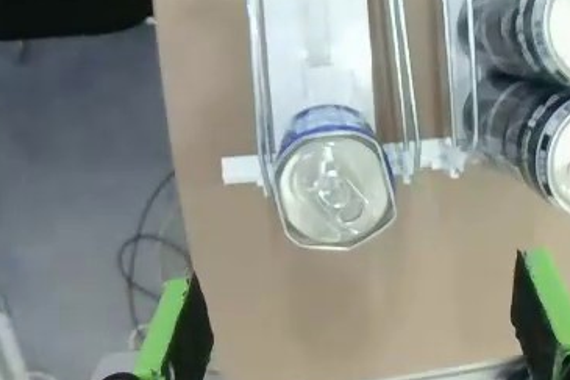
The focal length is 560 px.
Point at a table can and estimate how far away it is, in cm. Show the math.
Pixel: (336, 200)
Opposite edges: (275, 186), (389, 167)
Size in pixels = sqrt((389 - 275)**2 + (186 - 167)**2) = 116 px
True size ~ 4.7 cm
Depth = focal length * true size / size in pixels = 560 * 4.7 / 116 = 22.7 cm
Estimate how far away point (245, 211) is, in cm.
37.2
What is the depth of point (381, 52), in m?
0.36
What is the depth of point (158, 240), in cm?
129.5
